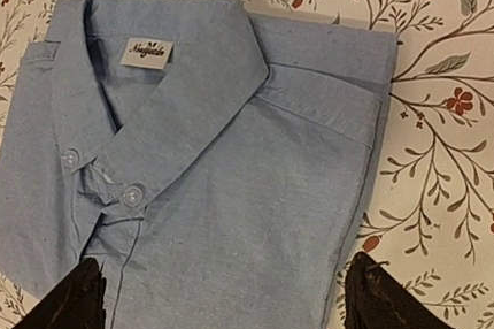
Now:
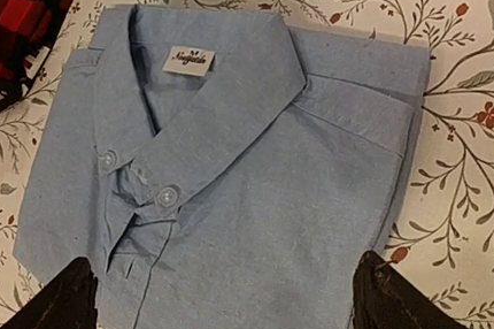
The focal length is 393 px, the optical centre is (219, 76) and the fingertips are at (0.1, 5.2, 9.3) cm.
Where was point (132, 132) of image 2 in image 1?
[93, 130]
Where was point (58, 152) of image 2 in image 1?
[20, 151]
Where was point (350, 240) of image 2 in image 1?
[320, 232]
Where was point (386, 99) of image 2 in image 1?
[352, 88]
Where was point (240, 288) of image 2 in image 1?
[213, 284]
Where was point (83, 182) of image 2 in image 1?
[47, 182]
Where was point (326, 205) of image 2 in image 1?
[295, 198]
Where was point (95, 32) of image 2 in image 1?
[51, 24]
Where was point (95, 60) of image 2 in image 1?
[52, 54]
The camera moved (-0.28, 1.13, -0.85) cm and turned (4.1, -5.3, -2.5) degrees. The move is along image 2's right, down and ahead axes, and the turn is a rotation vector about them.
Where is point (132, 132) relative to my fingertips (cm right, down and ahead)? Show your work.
Same point in image 1: (93, 130)
Lens distortion: small
Corrected for the turn = (93, 130) rotated by (-4.1, 5.3, 2.5) degrees = (128, 153)
Parallax in y = 153 − 132 = 21 px
Pixels from centre = 153 − 76 = 77 px
Depth = (focal length × move down − pixels from centre × move ahead) ÷ parallax = (393 × 1.13 − 77 × (-0.85)) ÷ 21 = (444.09 − (-65.45)) ÷ 21 = 509.54 ÷ 21 = 24.3 cm
Right of the camera ≈ -5.5 cm
Down from the camera ≈ 3.6 cm
From the fingertips = (right, down, depth) − fingertips = (-5.5, 3.6, 24.3) − (0.1, 5.2, 9.3) = (-5.6, -1.6, 15.0) cm
Between the fingers? no
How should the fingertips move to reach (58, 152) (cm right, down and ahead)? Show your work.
Same point in image 1: (20, 151)
Lens distortion: too large to triangulate
Depth ≈ 28.4 cm
Right of the camera ≈ -12.5 cm
Down from the camera ≈ 5.9 cm
From the fingertips = (right, down, depth) − fingertips = (-12.5, 5.9, 28.4) − (0.1, 5.2, 9.3) = (-12.6, 0.7, 19.1) cm
Between the fingers? no
